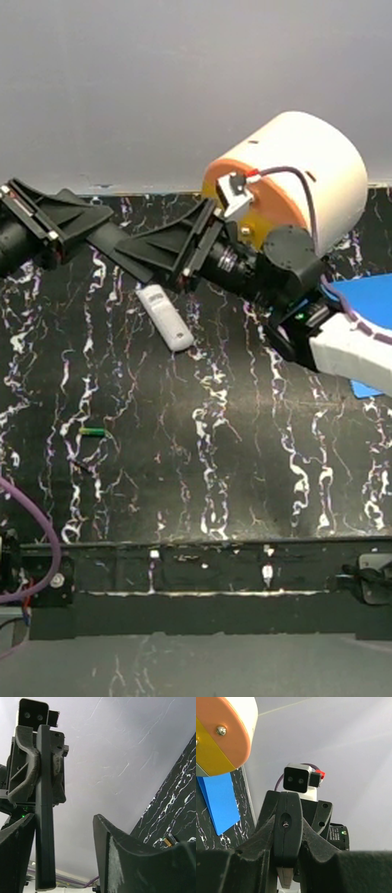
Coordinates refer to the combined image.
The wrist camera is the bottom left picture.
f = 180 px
The dark slab at x=44, y=852 is how far from the spot at x=192, y=735? Tell me briefly.
Answer:
That's roughly 66.3 cm.
What's the distance between the spot at x=69, y=863 and the spot at x=92, y=722? Tell me briefly.
Answer:
60.1 cm or so.
Please identify which of the dark slab at x=44, y=852 and the spot at x=56, y=790 is nearest the camera. Tell me briefly.
Answer:
Closer: the dark slab at x=44, y=852
How much distance lies between the spot at x=19, y=834 and the spot at x=56, y=790, point to point? Tell me briefly.
Answer:
8.2 cm
how far away is the spot at x=69, y=876 from the camera in this shot
Tell me briefly.
Answer:
Estimated at 81.0 cm.
